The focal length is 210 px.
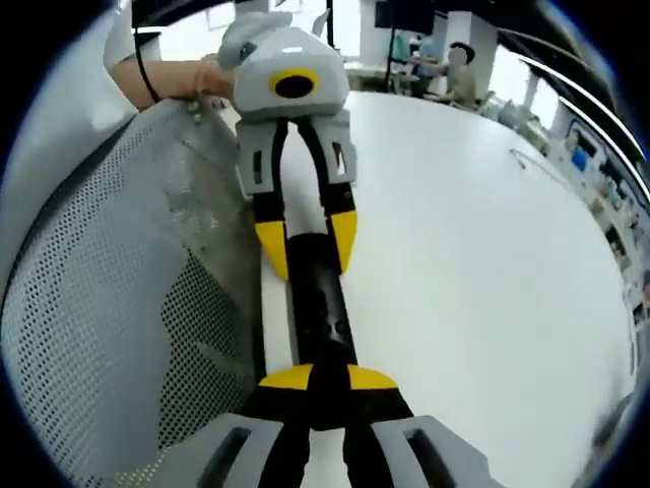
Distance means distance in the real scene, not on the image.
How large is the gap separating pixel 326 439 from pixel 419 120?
2.020 ft

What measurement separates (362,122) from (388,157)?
0.157m

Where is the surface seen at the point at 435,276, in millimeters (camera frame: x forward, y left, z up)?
(177, -99, -14)

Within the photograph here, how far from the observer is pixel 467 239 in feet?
0.661

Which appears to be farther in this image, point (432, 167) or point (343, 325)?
point (432, 167)

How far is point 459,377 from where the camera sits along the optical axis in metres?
0.126

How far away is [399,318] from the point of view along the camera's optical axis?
0.156 m

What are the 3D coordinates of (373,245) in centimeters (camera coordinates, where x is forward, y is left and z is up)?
(19.5, -4.4, 1.4)

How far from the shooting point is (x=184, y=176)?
0.154 meters

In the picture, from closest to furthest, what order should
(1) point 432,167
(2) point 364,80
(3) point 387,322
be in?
(3) point 387,322, (1) point 432,167, (2) point 364,80

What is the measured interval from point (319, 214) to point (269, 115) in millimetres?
115

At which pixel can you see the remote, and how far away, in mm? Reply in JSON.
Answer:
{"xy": [317, 305], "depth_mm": 143}

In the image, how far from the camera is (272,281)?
17.4 cm

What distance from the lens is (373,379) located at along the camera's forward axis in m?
0.083

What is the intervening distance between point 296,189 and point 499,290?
9.92 inches

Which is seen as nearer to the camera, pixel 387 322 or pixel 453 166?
pixel 387 322

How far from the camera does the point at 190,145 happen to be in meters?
0.156

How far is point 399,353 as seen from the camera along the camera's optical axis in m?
0.141
